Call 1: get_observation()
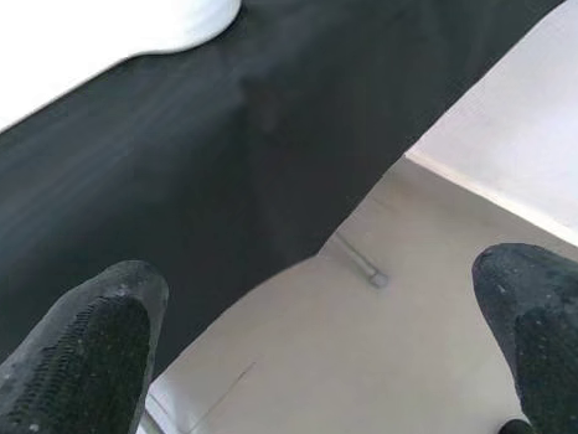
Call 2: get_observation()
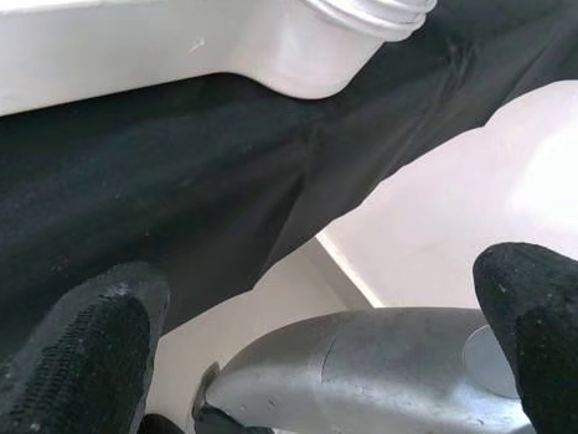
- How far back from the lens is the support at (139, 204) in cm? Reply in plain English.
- The support at (139, 204) lies at roughly 16.5 cm from the camera.
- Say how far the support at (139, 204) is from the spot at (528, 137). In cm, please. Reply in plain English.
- Measured in 3D, the distance from the support at (139, 204) to the spot at (528, 137) is 66.2 cm.
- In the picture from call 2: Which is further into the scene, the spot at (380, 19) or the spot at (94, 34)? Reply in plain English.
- Out of the spot at (380, 19) and the spot at (94, 34), the one further from the camera is the spot at (380, 19).
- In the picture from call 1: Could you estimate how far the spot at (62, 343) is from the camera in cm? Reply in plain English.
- The estimated depth of the spot at (62, 343) from the camera is 6.8 cm.
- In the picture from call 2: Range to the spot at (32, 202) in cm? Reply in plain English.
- The camera sees the spot at (32, 202) at a depth of 14.6 cm.
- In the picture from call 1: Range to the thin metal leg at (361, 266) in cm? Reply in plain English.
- The thin metal leg at (361, 266) is at a depth of 95.2 cm.
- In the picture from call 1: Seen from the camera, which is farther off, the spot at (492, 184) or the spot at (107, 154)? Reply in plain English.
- Measured from the camera, the farther of the spot at (492, 184) and the spot at (107, 154) is the spot at (492, 184).
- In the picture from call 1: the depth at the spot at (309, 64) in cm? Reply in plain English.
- The estimated depth of the spot at (309, 64) from the camera is 26.5 cm.
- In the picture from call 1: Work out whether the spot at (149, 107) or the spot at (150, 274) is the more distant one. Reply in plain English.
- Between the spot at (150, 274) and the spot at (149, 107), the one that lies farther from the camera is the spot at (149, 107).
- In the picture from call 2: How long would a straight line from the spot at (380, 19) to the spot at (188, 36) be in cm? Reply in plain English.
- A string stretched from the spot at (380, 19) to the spot at (188, 36) would measure 6.8 cm.
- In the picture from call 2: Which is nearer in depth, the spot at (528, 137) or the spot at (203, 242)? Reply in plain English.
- Depth-wise, of the spot at (528, 137) and the spot at (203, 242), the nearer is the spot at (203, 242).
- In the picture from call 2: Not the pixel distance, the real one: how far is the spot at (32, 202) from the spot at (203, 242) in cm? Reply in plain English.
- Going straight from the spot at (32, 202) to the spot at (203, 242) covers 7.4 cm.
